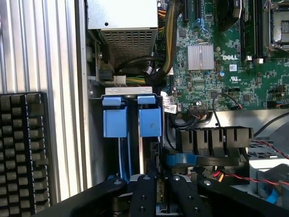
A straight line from the silver power supply box @ 121,27 to the green motherboard @ 217,67 would be 21.0 centimeters long.
Between the green motherboard @ 217,67 and the disk @ 149,120, the one closer to the camera is the disk.
Of the spot at 68,169 and the silver power supply box @ 121,27, the lower depth value goes to the silver power supply box @ 121,27.
Seen from the camera, the spot at 239,116 lies at a depth of 32.6 centimeters.
Measured in 3D, the distance from the disk @ 149,120 to the spot at 269,198 is 15.3 centimeters.
Between the spot at 64,40 and the spot at 136,155, the one that lies farther from the camera is the spot at 64,40.
